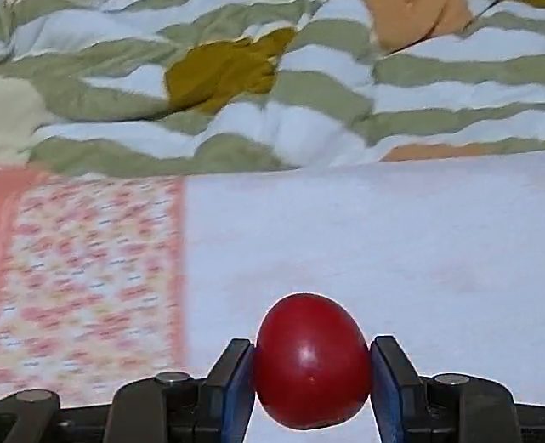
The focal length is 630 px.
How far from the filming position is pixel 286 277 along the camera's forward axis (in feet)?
1.188

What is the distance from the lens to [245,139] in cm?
67.0

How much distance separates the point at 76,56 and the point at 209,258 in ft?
1.926

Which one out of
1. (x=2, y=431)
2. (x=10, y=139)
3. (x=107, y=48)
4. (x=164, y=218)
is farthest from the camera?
(x=107, y=48)

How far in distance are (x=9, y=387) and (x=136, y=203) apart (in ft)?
0.479

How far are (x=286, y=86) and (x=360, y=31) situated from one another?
195mm

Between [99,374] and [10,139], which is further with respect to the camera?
[10,139]

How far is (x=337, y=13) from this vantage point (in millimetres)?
876

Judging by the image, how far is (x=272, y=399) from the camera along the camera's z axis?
14.3 cm

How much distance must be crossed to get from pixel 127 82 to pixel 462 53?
1.638 ft

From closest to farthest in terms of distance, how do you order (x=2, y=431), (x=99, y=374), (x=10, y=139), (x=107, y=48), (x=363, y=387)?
(x=2, y=431) → (x=363, y=387) → (x=99, y=374) → (x=10, y=139) → (x=107, y=48)

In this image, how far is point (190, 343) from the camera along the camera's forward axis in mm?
329

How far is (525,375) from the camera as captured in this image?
316mm

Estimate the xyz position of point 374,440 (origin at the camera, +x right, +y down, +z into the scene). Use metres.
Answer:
(0.048, 0.105, 0.291)

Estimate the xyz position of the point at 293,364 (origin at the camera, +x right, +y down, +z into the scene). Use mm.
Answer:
(5, 32, 140)

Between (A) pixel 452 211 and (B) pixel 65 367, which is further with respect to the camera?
(A) pixel 452 211

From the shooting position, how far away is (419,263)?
0.372 metres

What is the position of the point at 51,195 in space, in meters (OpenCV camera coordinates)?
(-0.146, -0.017, 0.403)

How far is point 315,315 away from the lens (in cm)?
14.6

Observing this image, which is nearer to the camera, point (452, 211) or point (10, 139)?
point (452, 211)

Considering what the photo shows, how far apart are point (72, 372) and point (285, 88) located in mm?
496

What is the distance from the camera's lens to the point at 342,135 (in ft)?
2.373

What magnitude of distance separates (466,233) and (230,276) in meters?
0.151
